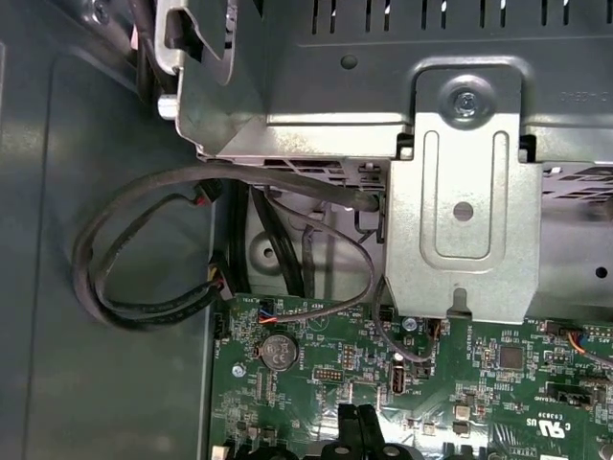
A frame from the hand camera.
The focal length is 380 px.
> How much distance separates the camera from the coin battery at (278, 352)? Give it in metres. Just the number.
0.213
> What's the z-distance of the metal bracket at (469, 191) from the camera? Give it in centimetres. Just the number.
12.3
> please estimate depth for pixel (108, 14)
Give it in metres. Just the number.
0.126
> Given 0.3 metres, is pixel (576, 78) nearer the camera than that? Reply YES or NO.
YES
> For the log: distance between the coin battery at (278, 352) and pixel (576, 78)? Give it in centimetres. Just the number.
18.0
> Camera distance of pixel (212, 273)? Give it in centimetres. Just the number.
21.1
